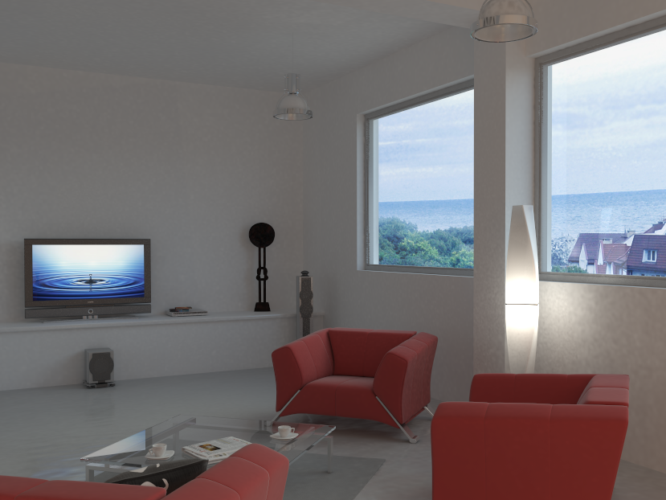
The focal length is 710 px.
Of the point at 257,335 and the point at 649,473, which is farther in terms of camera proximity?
the point at 257,335

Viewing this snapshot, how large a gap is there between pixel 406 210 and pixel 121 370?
11.8 ft

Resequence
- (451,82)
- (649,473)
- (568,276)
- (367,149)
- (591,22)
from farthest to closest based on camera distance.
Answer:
1. (367,149)
2. (451,82)
3. (568,276)
4. (591,22)
5. (649,473)

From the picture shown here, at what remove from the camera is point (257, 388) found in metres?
7.40

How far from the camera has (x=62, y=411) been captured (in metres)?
6.40

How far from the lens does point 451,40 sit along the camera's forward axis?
21.7ft

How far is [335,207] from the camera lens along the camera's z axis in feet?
28.6

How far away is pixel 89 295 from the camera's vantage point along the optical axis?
8.11 m

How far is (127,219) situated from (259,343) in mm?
2164

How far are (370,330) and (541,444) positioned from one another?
304cm

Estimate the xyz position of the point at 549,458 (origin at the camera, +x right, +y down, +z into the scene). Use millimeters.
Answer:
(1022, 983, 3325)

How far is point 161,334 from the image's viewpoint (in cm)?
812

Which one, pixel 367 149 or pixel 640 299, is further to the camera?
pixel 367 149

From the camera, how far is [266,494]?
2.63 meters

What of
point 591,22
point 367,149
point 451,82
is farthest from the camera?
point 367,149

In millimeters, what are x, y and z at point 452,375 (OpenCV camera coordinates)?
(1117, 1166, 6611)

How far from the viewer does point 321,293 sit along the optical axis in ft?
29.8

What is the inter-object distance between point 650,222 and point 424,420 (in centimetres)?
245

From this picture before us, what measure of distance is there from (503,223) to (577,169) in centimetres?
70

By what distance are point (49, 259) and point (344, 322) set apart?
341cm

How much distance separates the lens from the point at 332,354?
6273 millimetres

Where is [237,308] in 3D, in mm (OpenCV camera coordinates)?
(-1227, 749, 9161)

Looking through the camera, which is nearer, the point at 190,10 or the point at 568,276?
the point at 568,276
